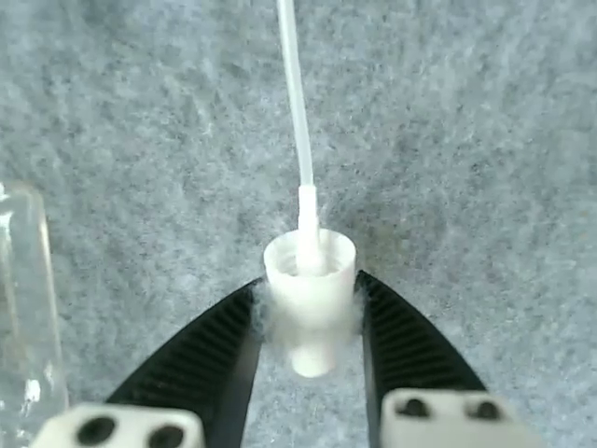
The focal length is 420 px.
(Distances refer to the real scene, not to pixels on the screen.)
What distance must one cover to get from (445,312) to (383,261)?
3.4 centimetres

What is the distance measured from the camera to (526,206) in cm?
14.2

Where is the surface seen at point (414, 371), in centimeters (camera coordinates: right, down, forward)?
(2.4, 3.1, 8.8)

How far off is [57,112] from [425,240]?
0.121m

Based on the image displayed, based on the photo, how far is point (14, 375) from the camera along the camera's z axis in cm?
16.3

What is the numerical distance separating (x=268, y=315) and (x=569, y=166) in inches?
4.22

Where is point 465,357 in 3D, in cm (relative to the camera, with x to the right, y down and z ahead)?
(6.8, 5.4, 17.1)

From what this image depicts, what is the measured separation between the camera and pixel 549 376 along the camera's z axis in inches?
7.03

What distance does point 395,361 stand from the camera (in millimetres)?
92

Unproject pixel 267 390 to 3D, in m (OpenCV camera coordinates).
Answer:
(-0.013, 0.068, 0.173)

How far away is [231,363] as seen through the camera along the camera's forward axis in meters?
0.096

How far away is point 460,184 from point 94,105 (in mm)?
113

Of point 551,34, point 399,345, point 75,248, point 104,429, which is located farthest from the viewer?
point 75,248

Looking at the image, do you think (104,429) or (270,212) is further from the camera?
(270,212)

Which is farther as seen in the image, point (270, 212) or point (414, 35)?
point (270, 212)

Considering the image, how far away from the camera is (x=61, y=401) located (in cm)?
17.0

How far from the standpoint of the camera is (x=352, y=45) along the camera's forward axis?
117mm

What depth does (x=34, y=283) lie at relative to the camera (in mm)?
145

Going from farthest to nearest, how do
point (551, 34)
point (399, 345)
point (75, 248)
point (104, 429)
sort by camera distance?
point (75, 248) > point (551, 34) > point (399, 345) > point (104, 429)

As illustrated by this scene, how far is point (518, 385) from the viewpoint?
7.07 inches

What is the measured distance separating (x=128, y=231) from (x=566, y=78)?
143mm

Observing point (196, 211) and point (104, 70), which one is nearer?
point (104, 70)

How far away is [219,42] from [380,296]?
0.270 ft
